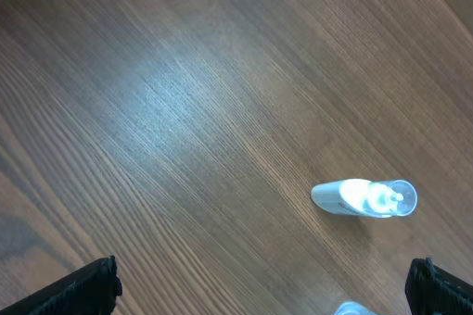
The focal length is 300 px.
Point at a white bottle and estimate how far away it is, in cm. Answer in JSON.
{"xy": [354, 195], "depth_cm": 28.3}
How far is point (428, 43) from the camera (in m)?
0.440
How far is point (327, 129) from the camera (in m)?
0.394
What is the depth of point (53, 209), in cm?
32.5
